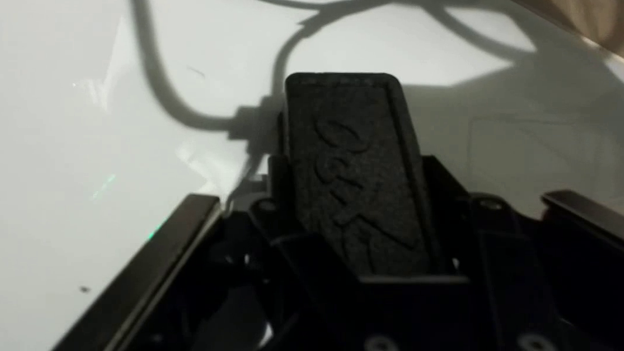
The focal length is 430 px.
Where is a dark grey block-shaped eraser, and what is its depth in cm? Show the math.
Pixel: (348, 122)
Endpoints: (294, 192), (421, 161)
Span in the image = sqrt((421 - 294)**2 + (192 - 161)**2) = 131 px
Physical span ~ 4.6 cm
Depth = focal length * physical span / span in the image = 430 * 4.6 / 131 = 15.1 cm
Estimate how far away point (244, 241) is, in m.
0.117
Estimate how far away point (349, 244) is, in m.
0.129
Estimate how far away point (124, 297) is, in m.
0.087
